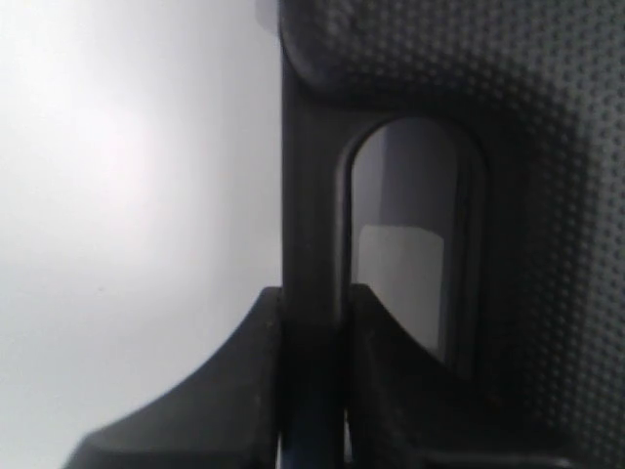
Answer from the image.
Input: Is the spot at 412,396 more distant from the camera than 54 millimeters? Format: JSON
Output: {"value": true}
Input: What's the length of the vector from the spot at 578,75 to the spot at 576,133 (millimetres)? Format: JSON
Output: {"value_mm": 9}
Input: How far off is the spot at 258,259 from whoever took this picture (millimetres)? Format: JSON
Output: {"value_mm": 142}
Input: Compute the depth of the spot at 578,75 in camera coordinates. Give it in millimetres. Format: JSON
Output: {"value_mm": 73}
Input: Of the spot at 226,158 and the spot at 589,384, which is a longer way from the camera? Format: JSON
Output: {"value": "spot at 226,158"}
Input: Could you estimate how far the spot at 576,133 is from the camera (millimetres)? Format: JSON
Output: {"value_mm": 74}
